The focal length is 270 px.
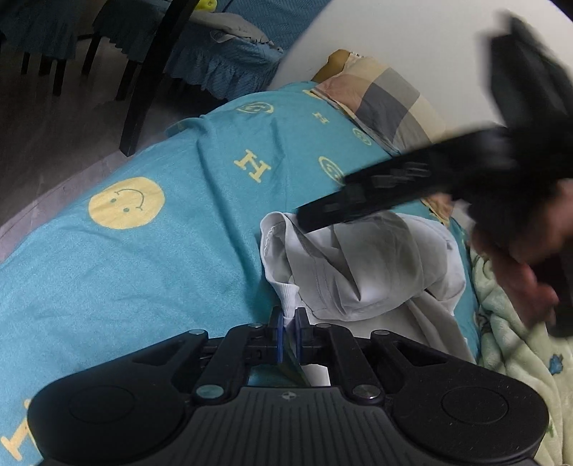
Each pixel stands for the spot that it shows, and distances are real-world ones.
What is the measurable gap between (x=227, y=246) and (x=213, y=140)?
0.155 meters

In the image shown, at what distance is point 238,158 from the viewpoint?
1.016ft

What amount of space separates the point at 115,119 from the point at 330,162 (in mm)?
786

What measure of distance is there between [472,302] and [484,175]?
0.684 m

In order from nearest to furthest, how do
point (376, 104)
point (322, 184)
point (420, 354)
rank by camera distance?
point (420, 354) < point (322, 184) < point (376, 104)

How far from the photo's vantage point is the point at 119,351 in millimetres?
130

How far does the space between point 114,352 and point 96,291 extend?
0.043 meters

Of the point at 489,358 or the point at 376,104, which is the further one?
the point at 376,104

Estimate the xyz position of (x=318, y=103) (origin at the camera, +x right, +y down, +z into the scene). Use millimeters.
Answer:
(80, -411, 664)

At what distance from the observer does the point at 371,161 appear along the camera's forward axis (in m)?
0.632

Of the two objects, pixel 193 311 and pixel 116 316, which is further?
pixel 193 311

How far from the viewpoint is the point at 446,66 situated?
795 mm

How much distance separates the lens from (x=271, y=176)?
325 millimetres

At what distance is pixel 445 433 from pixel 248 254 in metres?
0.202

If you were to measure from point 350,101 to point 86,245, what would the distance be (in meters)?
0.847

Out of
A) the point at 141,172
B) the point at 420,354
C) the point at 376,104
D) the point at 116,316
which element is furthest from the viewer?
the point at 376,104

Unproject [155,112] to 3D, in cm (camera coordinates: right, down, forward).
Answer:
(-52.1, -53.2, 83.7)

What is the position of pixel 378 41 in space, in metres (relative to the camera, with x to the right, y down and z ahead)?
(0.373, -0.886, 0.824)

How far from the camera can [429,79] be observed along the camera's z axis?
2.821 feet

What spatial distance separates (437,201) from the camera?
34.09 inches

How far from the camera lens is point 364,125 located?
2.531 feet

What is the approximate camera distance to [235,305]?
20.1 centimetres

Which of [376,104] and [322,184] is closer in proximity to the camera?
[322,184]
